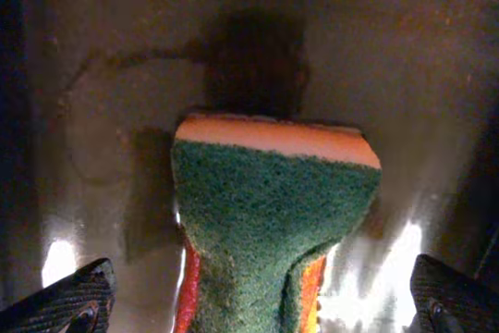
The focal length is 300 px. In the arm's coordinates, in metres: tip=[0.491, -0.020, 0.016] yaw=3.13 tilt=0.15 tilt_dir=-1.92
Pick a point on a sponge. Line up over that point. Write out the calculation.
Sponge: at (277, 179)
Where the gripper would land: (262, 273)
Error right in the picture ≈ 0.004 m
Error up in the picture ≈ 0.035 m
Picture right, in the arm's axes = (cos(yaw), sin(yaw)) = (cos(3.13), sin(3.13)) = (-1.000, 0.012)
Picture up, in the arm's axes = (-sin(yaw), cos(yaw)) = (-0.012, -1.000)
Move = error right × picture right + error up × picture up = 0.004 × (-1.000, 0.012) + 0.035 × (-0.012, -1.000) = (-0.004, -0.035) m
New position = tip + move = (0.491, -0.020) + (-0.004, -0.035) = (0.487, -0.055) m
Distance to move = √((-0.004)² + (-0.035)²) = 0.035 m
Lined up to begin with (within 0.02 m)? 0.035 ≥ 0.02, so no
